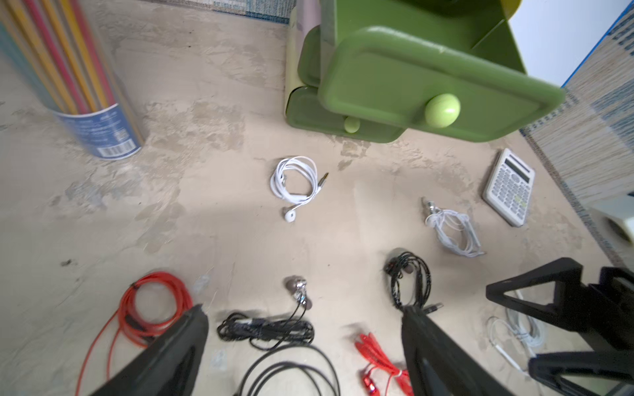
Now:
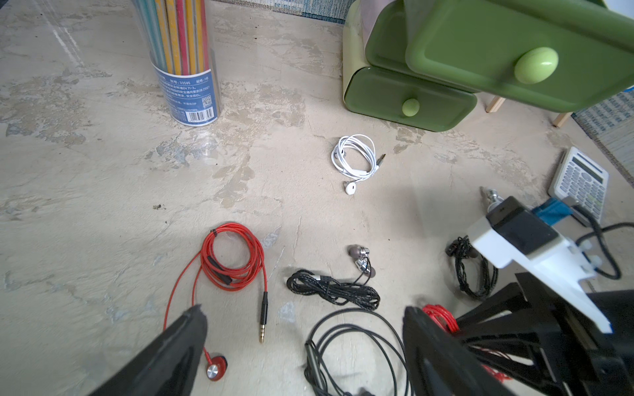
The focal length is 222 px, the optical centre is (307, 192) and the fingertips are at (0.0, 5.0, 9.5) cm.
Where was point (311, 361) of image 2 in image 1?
out of view
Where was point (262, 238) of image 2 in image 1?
[192, 283]
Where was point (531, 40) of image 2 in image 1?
[437, 86]
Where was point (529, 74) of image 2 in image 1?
[436, 119]
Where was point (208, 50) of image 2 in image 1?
[111, 83]
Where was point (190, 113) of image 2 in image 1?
[103, 148]
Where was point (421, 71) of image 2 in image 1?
[338, 111]
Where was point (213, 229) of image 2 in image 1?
[133, 282]
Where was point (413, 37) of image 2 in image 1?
[323, 82]
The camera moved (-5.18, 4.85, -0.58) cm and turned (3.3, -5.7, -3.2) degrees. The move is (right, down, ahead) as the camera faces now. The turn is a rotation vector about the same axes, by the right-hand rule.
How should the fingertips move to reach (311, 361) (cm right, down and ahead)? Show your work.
Same point in image 1: out of view, so can't triangulate
Estimated depth ~ 18.7 cm
Right of the camera ~ 0.4 cm
Down from the camera ~ 13.3 cm
Offset = (right, down, depth) - fingertips = (0.4, 13.3, 18.7) - (0.0, 5.0, 9.5) = (0.4, 8.3, 9.2) cm
Would closing now pinch that exact spot? no
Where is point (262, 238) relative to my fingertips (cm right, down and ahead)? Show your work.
Same point in image 1: (192, 283)
Lens distortion: small
With the camera's turn undone = (192, 283) rotated by (-3.3, 5.7, 3.2) degrees = (211, 288)
Shift in x = 211 - 262 = -51 px
Pixels from centre = 211 - 307 = -96 px
Depth = (focal length * move right - pixels from centre * move ahead) / shift = (222 * (-5.18) - (-96) * (-0.58)) / (-51) = (-1149.96 - 55.68) / (-51) = -1205.64 / (-51) = 23.6 cm
Right of the camera ~ -4.8 cm
Down from the camera ~ 4.6 cm
Offset = (right, down, depth) - fingertips = (-4.8, 4.6, 23.6) - (0.0, 5.0, 9.5) = (-4.8, -0.4, 14.1) cm
Would closing now pinch that exact spot? no
